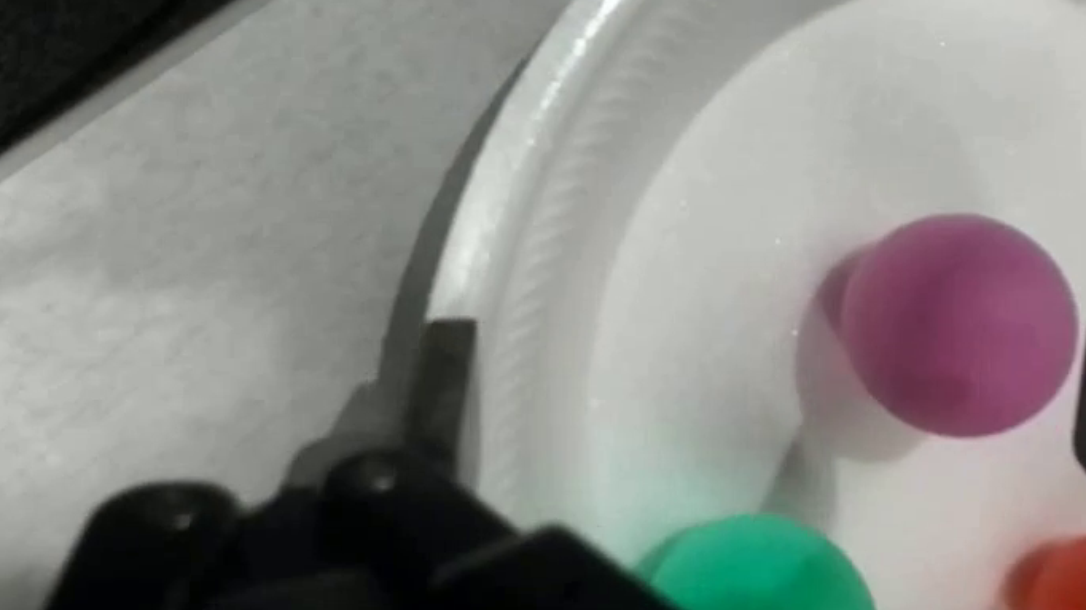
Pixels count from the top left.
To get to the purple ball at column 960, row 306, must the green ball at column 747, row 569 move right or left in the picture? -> Right.
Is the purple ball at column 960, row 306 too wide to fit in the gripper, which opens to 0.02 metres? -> Yep.
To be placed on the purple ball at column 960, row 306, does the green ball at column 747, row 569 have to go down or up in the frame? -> Up.
